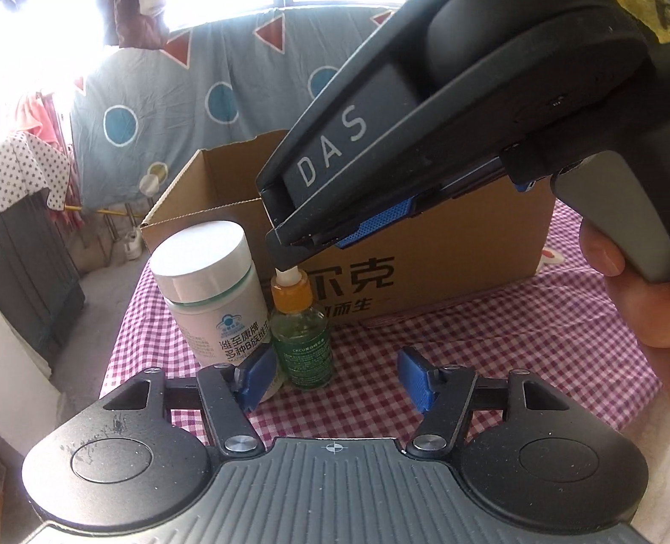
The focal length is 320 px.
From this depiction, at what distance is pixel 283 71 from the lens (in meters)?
1.227

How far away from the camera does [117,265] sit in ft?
4.051

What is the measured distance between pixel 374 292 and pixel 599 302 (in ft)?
0.666

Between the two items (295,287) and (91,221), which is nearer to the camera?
(295,287)

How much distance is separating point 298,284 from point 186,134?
1445 mm

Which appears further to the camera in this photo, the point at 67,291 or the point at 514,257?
the point at 67,291

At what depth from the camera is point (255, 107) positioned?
128.6cm

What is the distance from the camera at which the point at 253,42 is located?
111.7 centimetres

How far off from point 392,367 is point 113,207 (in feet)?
5.650

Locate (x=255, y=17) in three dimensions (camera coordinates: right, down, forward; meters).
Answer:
(-0.355, -1.132, 1.050)

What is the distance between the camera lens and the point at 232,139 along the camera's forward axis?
4.384 ft

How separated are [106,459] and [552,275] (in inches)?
12.49

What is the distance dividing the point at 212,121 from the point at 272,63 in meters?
0.377

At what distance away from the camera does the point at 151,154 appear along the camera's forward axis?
4.121 ft

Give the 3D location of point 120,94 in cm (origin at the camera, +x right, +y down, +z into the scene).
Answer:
(-99.1, -82.6, 105.5)

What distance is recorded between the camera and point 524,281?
24.4 centimetres

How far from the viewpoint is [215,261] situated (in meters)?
0.126

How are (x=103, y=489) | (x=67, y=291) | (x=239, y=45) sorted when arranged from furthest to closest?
(x=239, y=45)
(x=67, y=291)
(x=103, y=489)

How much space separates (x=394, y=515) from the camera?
41 millimetres

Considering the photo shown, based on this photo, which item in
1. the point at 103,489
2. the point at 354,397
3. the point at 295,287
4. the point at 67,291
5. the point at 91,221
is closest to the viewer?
the point at 103,489

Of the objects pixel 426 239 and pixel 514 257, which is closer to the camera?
pixel 426 239

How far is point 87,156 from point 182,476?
5.653 ft

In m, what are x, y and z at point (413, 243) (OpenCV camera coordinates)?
(0.050, -0.018, 0.199)
